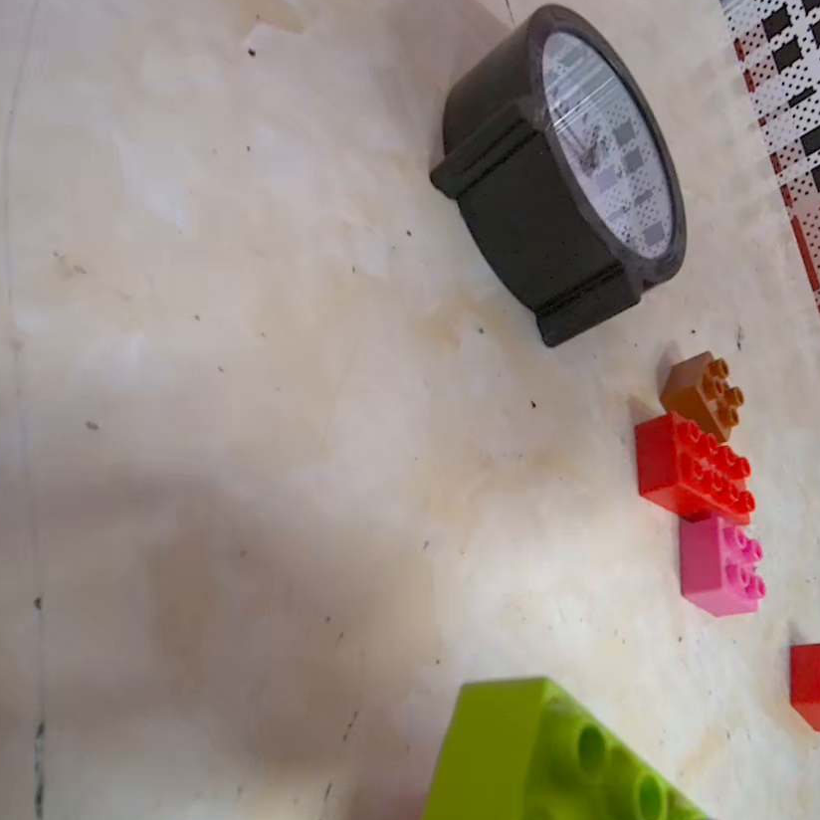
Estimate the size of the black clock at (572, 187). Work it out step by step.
Physical size ≈ 9.6 cm
Edge pixels: (483, 59), (644, 291)
Apparent size = sqrt((644 - 483)^2 + (291 - 59)^2) = 282 px
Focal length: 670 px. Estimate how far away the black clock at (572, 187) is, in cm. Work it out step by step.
Distance from the camera = focal length * physical size / apparent size = 670 * 9.6 / 282 = 22.8 cm
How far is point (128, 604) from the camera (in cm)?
13.6
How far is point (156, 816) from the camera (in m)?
0.130
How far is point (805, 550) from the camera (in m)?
0.407
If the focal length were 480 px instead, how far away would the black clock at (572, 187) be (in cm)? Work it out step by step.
Distance from the camera = focal length * physical size / apparent size = 480 * 9.6 / 282 = 16.3 cm
